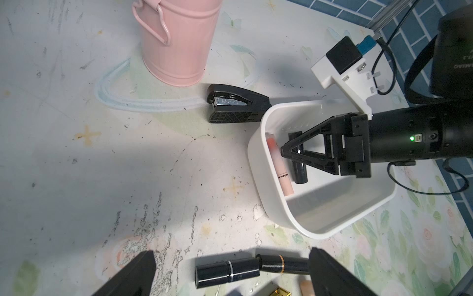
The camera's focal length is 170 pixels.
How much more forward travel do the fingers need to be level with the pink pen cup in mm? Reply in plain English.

Looks like 157 mm.

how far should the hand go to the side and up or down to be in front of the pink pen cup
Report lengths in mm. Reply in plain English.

Move 58 mm left and 112 mm up to align with the pink pen cup.

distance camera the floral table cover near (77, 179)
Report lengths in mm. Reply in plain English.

Roughly 176 mm.

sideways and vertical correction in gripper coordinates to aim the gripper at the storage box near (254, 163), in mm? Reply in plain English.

In the gripper's own frame, pointing the fingers straight at the storage box near (254, 163) calls for a shift of 32 mm right and 24 mm down.

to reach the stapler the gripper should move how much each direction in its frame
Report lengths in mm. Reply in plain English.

Approximately 10 mm right, 41 mm up and 185 mm forward.

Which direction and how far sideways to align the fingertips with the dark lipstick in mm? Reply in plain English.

Should be 110 mm right.

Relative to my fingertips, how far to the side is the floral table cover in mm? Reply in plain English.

Roughly 164 mm left for the floral table cover.

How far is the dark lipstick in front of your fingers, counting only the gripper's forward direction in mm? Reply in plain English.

About 164 mm, forward only.

